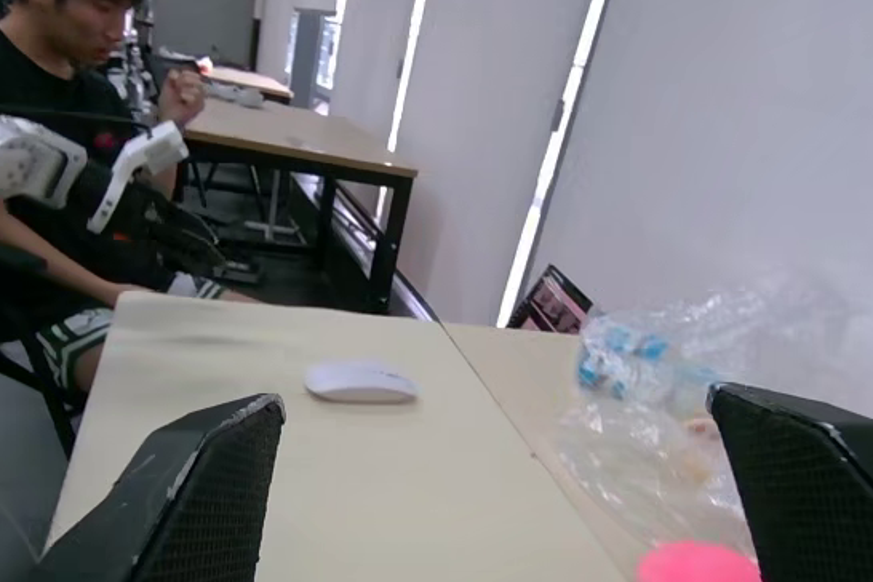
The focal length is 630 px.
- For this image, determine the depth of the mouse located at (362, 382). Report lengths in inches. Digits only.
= 24.1
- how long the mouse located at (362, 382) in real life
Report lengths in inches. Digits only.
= 4.4
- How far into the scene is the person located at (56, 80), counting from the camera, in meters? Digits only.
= 1.014
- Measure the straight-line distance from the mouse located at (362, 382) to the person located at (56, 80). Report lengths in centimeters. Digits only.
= 83.2
